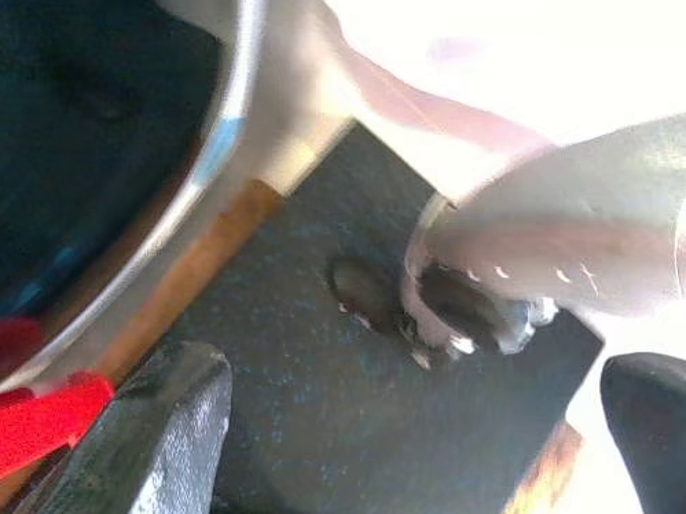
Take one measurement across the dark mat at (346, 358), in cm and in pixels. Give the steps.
Actual size ≈ 48.0 cm
Edge pixels: (232, 260), (507, 497)
Apparent size = sqrt((507 - 232)^2 + (497 - 260)^2) = 363 px
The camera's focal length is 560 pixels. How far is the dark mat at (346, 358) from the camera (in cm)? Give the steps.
Depth = focal length * actual size / apparent size = 560 * 48.0 / 363 = 74.0 cm
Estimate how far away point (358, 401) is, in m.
0.71
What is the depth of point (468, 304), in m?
0.36
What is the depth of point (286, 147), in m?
0.91
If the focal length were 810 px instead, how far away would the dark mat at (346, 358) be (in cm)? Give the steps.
Depth = focal length * actual size / apparent size = 810 * 48.0 / 363 = 107.1 cm
